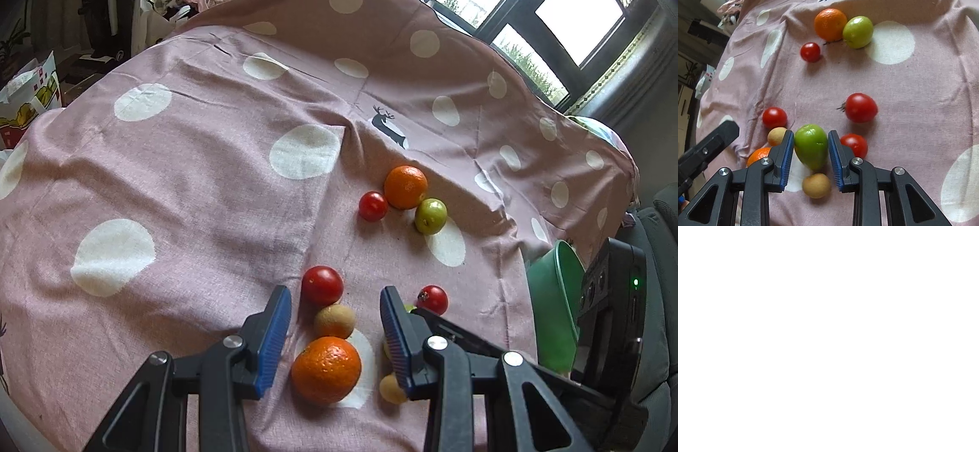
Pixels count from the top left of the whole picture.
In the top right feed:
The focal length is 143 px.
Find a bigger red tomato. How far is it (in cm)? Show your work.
Pixel: (860, 107)
Endpoints: (849, 120), (870, 97)
Size in pixels = sqrt((870 - 849)^2 + (120 - 97)^2) = 31 px
True size ≈ 2.7 cm
Depth = focal length * true size / size in pixels = 143 * 2.7 / 31 = 12.5 cm
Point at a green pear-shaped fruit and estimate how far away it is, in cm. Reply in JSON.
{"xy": [812, 148], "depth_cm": 11.0}
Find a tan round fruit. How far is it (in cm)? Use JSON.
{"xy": [817, 185], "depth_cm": 10.5}
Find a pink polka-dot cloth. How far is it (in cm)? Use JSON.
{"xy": [915, 82], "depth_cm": 11.3}
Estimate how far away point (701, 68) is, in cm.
161.4
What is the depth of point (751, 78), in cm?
23.6
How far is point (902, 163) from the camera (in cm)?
9.5
